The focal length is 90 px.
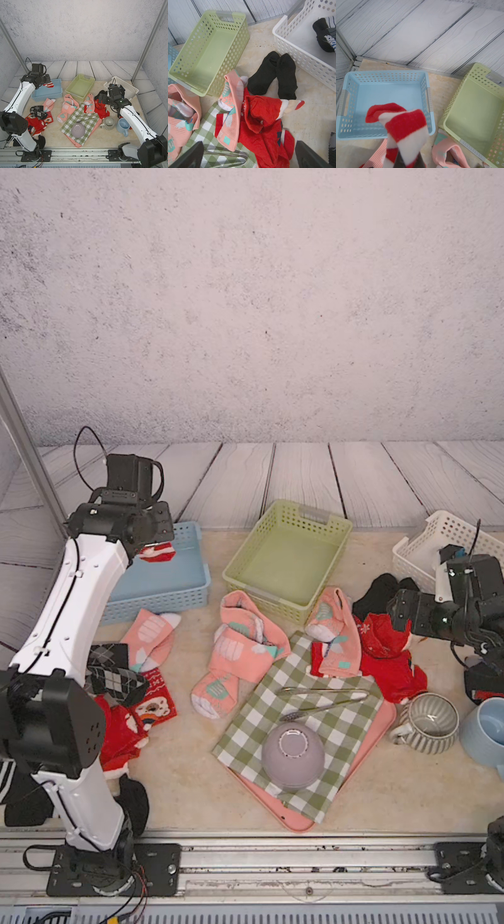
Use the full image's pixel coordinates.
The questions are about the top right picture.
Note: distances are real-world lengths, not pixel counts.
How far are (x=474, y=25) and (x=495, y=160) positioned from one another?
0.394m

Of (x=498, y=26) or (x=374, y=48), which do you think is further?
(x=374, y=48)

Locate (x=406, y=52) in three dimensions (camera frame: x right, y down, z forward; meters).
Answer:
(-0.059, -0.124, 0.397)

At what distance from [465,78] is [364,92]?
0.403 m

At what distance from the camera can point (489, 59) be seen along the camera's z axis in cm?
40.9

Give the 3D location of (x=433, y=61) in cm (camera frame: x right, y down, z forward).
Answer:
(5.6, -9.2, 43.1)

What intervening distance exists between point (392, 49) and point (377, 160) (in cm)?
37.7

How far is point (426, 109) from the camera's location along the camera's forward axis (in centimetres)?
34.1

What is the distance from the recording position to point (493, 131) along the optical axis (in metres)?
0.408

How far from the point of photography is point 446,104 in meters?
0.414

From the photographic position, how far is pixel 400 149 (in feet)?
0.215

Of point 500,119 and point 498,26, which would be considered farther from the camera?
point 500,119

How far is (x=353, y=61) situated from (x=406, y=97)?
0.320 m

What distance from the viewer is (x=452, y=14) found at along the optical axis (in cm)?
28.3

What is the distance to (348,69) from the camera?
0.421 meters

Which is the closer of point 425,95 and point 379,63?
point 425,95

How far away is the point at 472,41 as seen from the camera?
0.352 m

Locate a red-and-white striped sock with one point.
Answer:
(403, 126)
